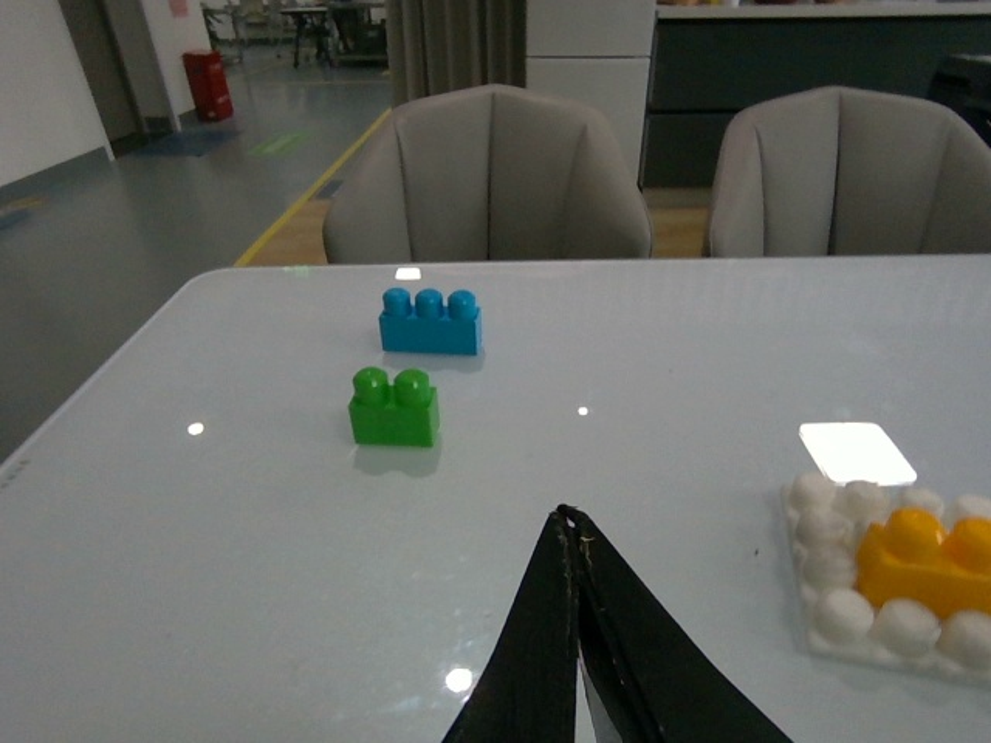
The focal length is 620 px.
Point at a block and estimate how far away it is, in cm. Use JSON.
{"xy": [425, 325], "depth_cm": 59.5}
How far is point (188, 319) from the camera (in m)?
0.702
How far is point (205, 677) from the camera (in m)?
0.337
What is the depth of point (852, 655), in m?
0.332
